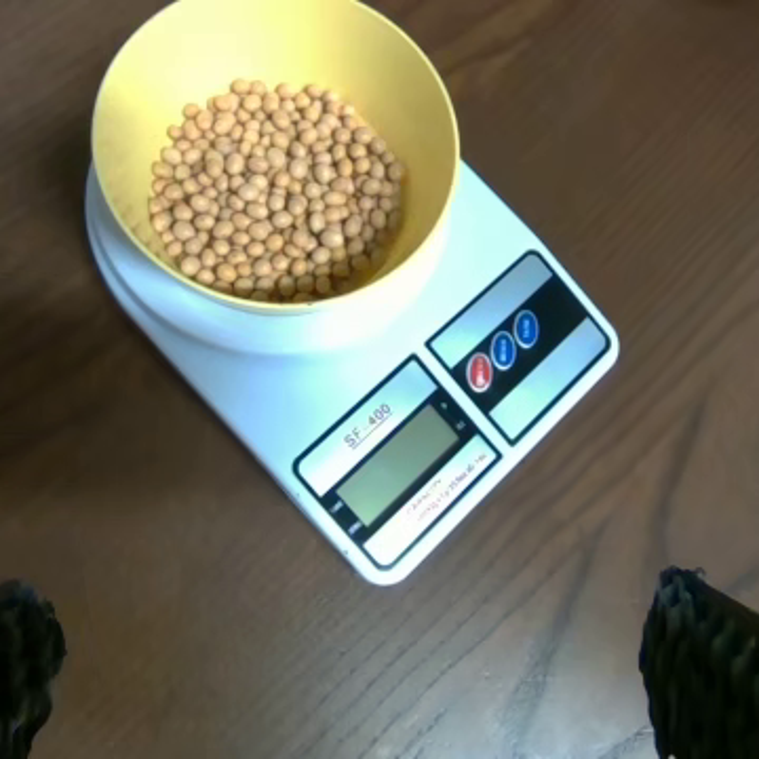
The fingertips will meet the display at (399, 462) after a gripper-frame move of 0.02 m to the right, 0.07 m down and 0.16 m forward.
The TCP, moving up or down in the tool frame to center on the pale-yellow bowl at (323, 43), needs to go 0.07 m up.
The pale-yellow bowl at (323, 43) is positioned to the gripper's left.
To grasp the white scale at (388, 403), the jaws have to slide right.
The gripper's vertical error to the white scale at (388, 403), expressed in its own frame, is 0.05 m down.
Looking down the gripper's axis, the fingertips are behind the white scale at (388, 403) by 0.17 m.
